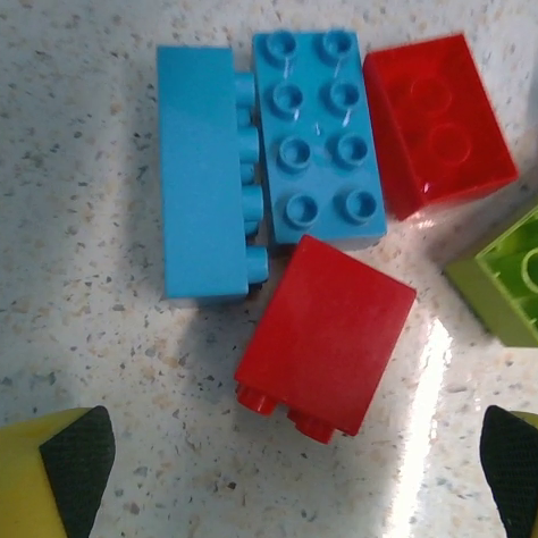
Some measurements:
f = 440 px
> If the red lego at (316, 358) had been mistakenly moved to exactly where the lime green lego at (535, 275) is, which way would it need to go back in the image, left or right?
Left.
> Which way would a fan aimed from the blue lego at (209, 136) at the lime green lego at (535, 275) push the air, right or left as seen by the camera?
Right.
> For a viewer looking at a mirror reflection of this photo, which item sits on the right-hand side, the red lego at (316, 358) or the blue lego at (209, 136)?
The blue lego.
